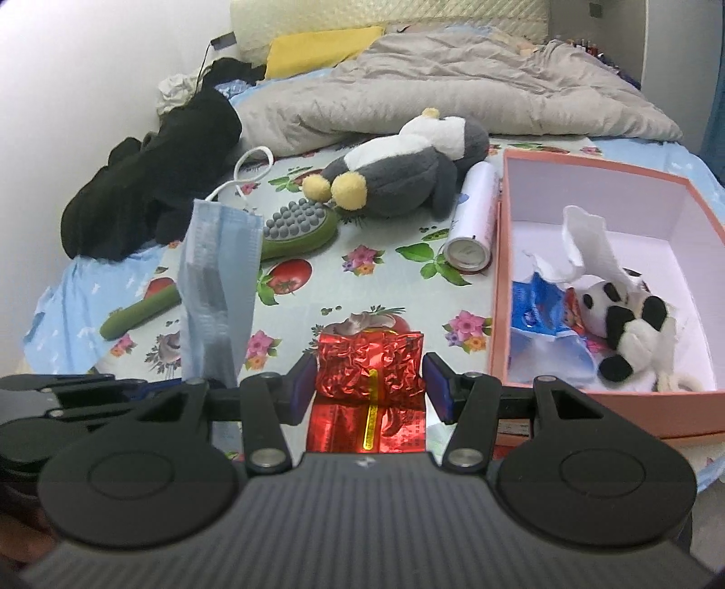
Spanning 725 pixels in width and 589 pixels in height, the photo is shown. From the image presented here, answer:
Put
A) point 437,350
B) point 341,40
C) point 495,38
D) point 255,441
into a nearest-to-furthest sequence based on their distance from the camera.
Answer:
1. point 255,441
2. point 437,350
3. point 495,38
4. point 341,40

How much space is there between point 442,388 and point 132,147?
1105mm

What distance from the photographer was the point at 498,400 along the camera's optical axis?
0.254ft

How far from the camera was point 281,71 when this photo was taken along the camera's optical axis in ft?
4.75

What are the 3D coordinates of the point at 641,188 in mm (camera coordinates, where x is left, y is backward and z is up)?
(-391, -349, 130)

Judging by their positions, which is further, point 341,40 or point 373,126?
point 341,40

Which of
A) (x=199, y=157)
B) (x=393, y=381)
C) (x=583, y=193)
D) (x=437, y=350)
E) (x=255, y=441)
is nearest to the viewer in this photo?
(x=255, y=441)

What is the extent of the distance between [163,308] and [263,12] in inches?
73.59

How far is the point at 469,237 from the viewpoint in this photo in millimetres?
386

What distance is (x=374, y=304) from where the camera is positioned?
41.4 centimetres

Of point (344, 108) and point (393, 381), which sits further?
point (344, 108)

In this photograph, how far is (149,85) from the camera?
4.506ft

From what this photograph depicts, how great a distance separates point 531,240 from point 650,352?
0.784ft

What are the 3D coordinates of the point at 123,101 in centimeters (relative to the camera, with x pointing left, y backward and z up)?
(127.5, -121.3, 92.3)

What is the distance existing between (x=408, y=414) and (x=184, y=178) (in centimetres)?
66.2

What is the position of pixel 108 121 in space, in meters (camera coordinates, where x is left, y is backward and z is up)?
(1.278, -1.148, 0.775)

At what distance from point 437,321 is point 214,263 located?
27.8 cm

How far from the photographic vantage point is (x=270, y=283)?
468 mm

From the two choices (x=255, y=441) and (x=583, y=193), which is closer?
(x=255, y=441)

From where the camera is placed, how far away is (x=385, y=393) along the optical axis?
131 mm

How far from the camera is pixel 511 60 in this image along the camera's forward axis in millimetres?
778

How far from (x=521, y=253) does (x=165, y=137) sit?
0.71 meters

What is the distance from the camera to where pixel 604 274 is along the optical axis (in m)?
0.28
